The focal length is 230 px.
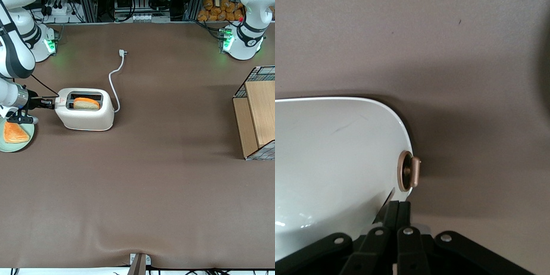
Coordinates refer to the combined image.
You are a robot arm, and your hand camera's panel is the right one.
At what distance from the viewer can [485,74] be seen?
20.6cm

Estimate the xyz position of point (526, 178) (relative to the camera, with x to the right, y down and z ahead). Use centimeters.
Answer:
(12.1, 4.3, 23.8)

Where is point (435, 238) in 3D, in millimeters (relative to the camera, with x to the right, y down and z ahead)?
(11, 47, 106)

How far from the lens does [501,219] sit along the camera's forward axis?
270 millimetres

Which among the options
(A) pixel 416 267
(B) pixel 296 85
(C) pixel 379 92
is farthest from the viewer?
(B) pixel 296 85

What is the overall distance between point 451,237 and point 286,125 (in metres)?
0.143

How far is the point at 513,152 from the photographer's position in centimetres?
23.0

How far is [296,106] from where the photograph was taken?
0.714 ft

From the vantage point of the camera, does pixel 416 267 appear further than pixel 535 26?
No

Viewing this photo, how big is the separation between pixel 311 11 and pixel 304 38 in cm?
2.9

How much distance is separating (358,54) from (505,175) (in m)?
0.197

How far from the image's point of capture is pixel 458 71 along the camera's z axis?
8.30 inches

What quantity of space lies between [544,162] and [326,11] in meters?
0.260

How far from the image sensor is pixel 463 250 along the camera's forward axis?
0.098 meters

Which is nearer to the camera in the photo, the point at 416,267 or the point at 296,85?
the point at 416,267

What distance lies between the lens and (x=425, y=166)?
0.873ft

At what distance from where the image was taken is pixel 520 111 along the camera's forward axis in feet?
0.693

